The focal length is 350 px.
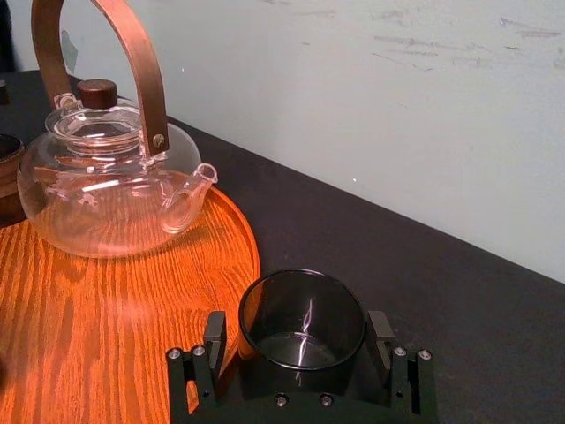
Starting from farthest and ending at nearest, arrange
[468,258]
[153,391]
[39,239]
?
[468,258]
[39,239]
[153,391]

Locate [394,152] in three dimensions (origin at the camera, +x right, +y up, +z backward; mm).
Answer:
(111, 66, -352)

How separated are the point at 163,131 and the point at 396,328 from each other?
216mm

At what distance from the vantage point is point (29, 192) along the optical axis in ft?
0.833

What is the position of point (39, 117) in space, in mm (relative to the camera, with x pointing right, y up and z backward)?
(-368, 149, -517)

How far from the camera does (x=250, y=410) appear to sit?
0.394 feet

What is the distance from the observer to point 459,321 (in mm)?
255

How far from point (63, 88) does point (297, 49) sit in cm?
22.8

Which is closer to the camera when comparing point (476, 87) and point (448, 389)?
point (448, 389)

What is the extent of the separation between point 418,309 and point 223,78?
0.368 metres

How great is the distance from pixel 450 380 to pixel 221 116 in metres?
0.414

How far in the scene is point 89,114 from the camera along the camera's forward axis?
0.852 feet

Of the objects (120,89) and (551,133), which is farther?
(120,89)

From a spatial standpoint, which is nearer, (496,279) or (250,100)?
(496,279)

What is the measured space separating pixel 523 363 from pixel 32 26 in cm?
42.0

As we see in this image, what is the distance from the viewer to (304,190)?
39.6 centimetres

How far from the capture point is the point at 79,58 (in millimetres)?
674

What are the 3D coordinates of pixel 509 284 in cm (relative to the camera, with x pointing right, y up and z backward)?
(19.0, -5.7, -29.1)

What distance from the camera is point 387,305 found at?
0.864 feet

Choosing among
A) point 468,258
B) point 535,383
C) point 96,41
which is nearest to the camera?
point 535,383

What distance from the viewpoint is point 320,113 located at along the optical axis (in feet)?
1.268

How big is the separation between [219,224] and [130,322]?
0.397 feet

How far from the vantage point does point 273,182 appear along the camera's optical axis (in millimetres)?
406
